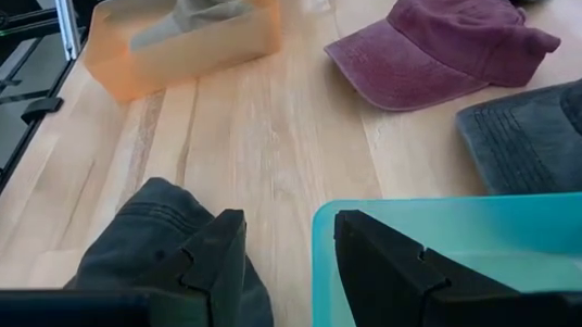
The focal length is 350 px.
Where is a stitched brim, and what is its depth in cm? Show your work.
Pixel: (397, 77)
Edge pixels: (381, 107), (417, 48)
Span in the image = √((417 − 381)² + (107 − 48)²) = 69 px
Real span ≈ 6.8 cm
Distance from the camera = focal length × real span ÷ span in the image = 350 × 6.8 ÷ 69 = 34.5 cm
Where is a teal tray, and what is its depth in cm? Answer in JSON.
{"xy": [526, 238], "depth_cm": 23.3}
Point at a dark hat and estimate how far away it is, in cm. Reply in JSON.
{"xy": [530, 131], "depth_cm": 26.4}
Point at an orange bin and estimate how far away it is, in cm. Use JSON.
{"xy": [135, 73], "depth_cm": 43.8}
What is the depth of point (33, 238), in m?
0.353
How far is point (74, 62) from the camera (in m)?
0.572
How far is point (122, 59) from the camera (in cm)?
42.0
